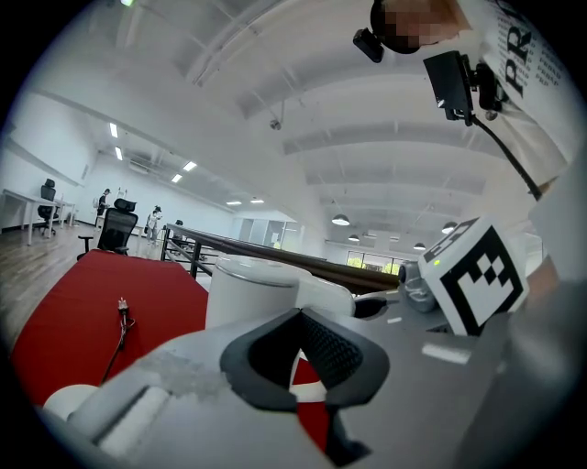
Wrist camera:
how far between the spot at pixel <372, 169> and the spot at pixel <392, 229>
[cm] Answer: Roughly 308cm.
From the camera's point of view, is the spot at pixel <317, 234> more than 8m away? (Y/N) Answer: N.
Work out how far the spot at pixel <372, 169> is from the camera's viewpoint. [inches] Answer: Roughly 120in.
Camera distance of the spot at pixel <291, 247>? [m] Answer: Roughly 5.05m.
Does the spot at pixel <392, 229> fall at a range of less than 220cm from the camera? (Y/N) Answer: N.
